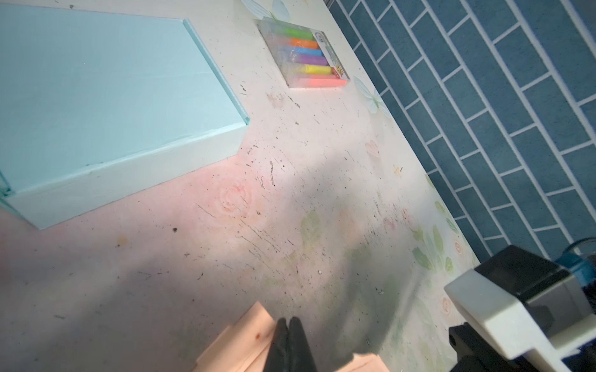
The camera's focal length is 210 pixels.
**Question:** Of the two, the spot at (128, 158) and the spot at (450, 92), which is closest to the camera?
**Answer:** I'd say the spot at (128, 158).

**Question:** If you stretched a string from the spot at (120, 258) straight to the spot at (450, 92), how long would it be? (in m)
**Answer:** Roughly 0.612 meters.

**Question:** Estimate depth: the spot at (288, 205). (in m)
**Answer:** Looks like 0.236 meters.

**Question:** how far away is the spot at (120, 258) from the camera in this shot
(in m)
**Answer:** It's about 0.135 meters away.

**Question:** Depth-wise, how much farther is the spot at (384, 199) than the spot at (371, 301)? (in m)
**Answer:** Close to 0.103 meters.

